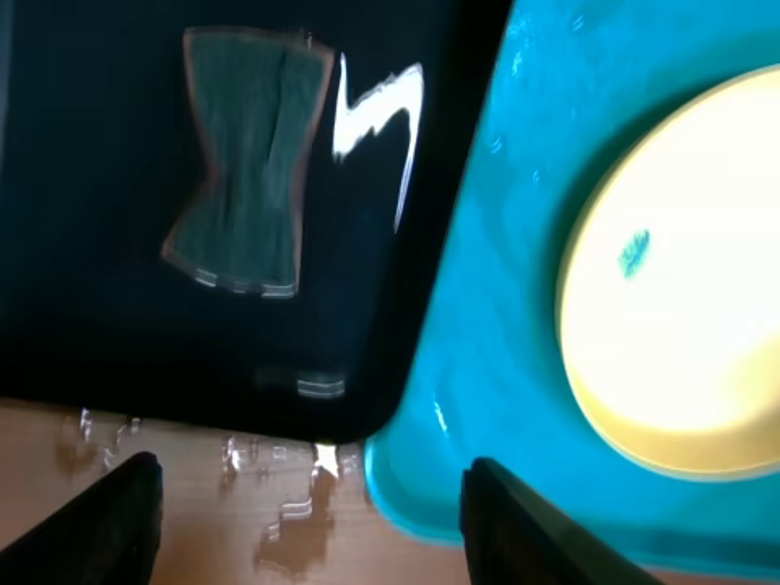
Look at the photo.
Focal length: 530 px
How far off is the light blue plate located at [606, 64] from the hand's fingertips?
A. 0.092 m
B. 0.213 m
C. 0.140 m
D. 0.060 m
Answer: B
